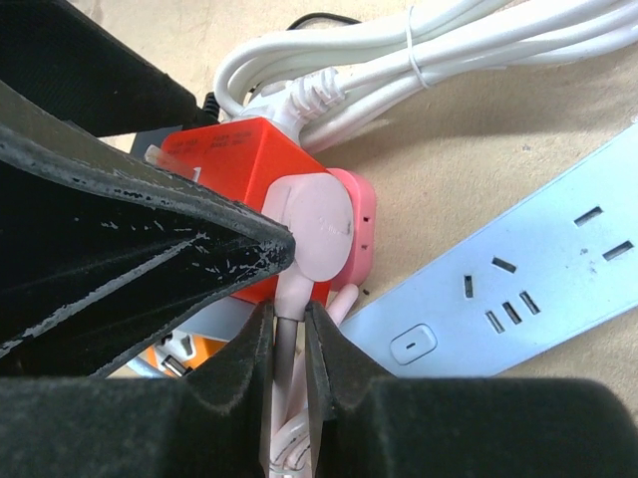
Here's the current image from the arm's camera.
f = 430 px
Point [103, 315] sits 3.9 inches from the camera.
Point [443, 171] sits 7.3 inches from the camera.
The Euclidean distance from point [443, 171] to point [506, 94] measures 1.5 inches.
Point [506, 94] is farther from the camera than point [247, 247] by 2.5 inches.
